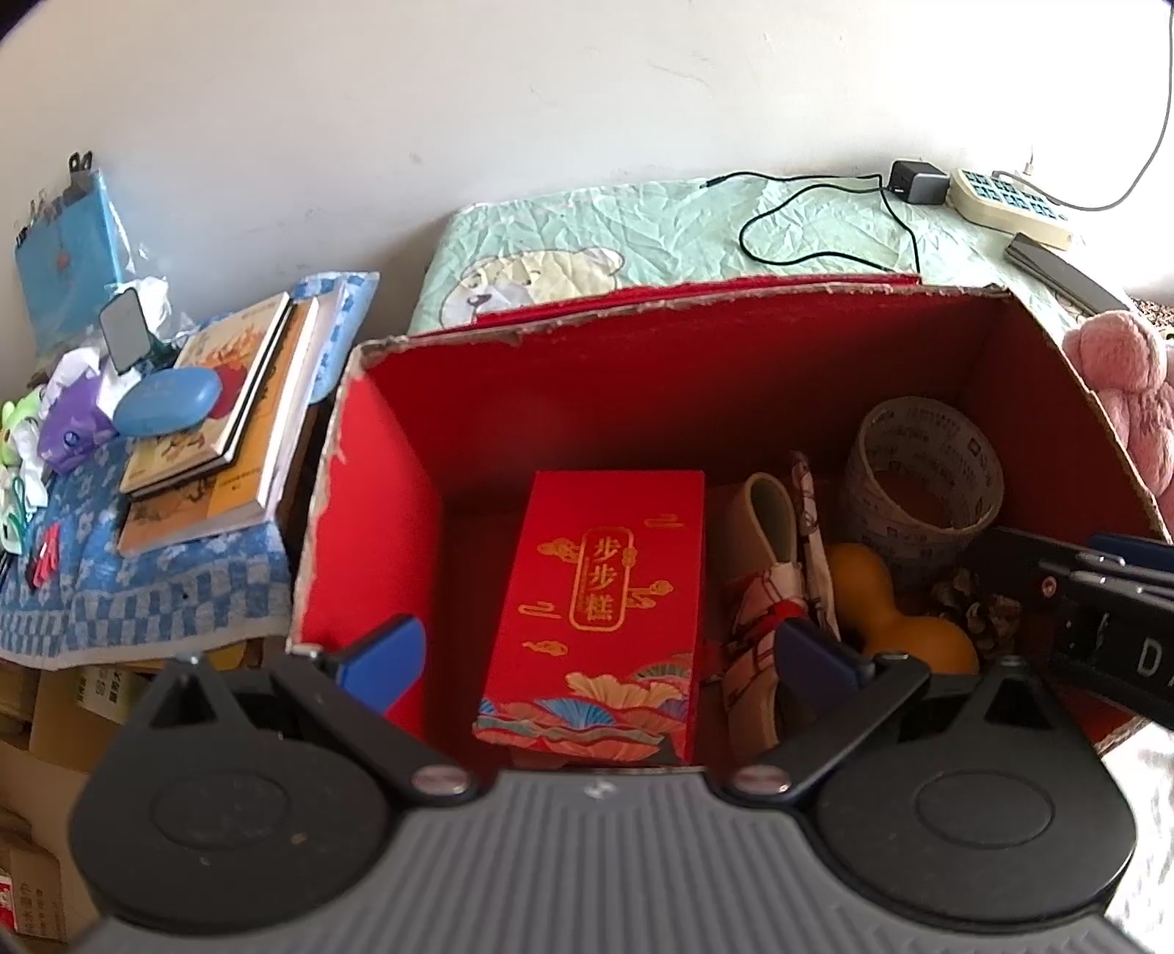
[request] How wide do my fingers need to spread to hold the red gift carton seen at (593,674), in centimetres? A rough figure will do. Don't use digits.
[reply] Eight centimetres
[request] Length of the straight line joining the red gift carton seen at (593,674) and the red cardboard box seen at (711,379), in centimetres? A rough figure will do. Don't use digits.
[reply] Thirteen centimetres
[request] distance from camera to the blue oval case, in centimetres? A rough figure will do. Don't use digits.
[reply] Thirty-three centimetres
[request] If I'm looking through this camera, how far away is the red cardboard box seen at (711,379), in centimetres? A rough figure will do. Don't use digits.
[reply] Twenty-two centimetres
[request] Report the depth value at the red gift carton seen at (593,674). In centimetres, please. A rough figure will do. Don't use digits.
[reply] Twenty centimetres
